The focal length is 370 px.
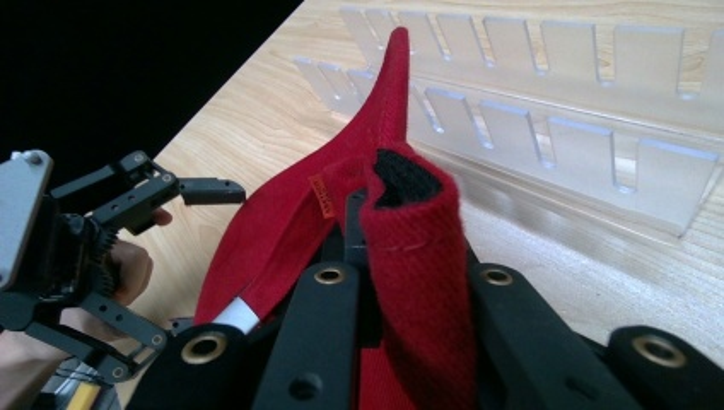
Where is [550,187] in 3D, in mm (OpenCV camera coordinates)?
(118, -11, 224)

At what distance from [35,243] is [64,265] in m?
0.019

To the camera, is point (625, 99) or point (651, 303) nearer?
point (651, 303)

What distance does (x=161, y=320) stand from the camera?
325 millimetres

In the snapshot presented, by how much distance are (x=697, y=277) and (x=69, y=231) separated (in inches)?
13.40

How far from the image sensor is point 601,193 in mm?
194

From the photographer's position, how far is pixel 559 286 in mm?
197

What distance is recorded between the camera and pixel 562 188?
0.216 m

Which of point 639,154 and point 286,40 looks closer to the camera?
point 639,154

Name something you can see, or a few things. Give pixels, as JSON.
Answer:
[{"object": "clear slotted acrylic rack", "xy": [554, 103]}]

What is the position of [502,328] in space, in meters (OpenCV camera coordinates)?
(0.024, 0.020, 0.061)

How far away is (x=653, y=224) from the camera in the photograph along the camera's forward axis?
0.192 m

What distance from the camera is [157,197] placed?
25.6 centimetres

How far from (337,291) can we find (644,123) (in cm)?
23.6

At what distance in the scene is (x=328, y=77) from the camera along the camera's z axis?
305 millimetres

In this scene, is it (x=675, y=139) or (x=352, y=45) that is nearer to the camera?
(x=675, y=139)

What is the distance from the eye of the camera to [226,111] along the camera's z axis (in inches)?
18.52

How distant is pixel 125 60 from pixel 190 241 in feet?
1.271
